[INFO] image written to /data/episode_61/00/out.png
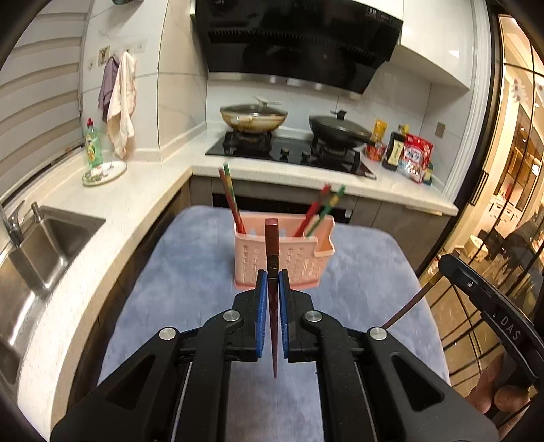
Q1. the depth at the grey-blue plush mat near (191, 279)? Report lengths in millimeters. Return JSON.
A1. {"value_mm": 404}

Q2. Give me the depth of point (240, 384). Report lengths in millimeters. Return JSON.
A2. {"value_mm": 254}

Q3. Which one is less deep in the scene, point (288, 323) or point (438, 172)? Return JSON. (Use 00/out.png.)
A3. {"value": "point (288, 323)"}

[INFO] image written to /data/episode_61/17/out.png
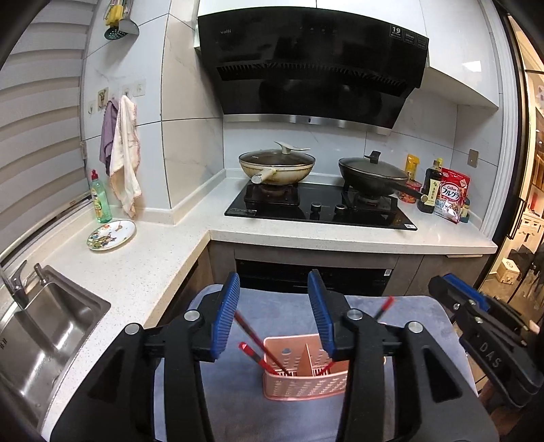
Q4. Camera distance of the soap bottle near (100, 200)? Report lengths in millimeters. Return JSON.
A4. {"value_mm": 633}

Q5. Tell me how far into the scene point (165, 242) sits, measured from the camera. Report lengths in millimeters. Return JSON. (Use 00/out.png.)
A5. {"value_mm": 478}

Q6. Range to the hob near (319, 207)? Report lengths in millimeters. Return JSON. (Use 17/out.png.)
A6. {"value_mm": 764}

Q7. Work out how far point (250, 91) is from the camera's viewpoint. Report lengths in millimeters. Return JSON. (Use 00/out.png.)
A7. {"value_mm": 1071}

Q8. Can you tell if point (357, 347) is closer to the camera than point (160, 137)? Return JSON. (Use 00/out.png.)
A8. {"value": true}

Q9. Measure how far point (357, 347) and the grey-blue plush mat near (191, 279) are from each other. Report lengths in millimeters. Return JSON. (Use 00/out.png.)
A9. {"value_mm": 403}

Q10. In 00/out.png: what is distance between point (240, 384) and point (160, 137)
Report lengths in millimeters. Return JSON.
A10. {"value_mm": 822}

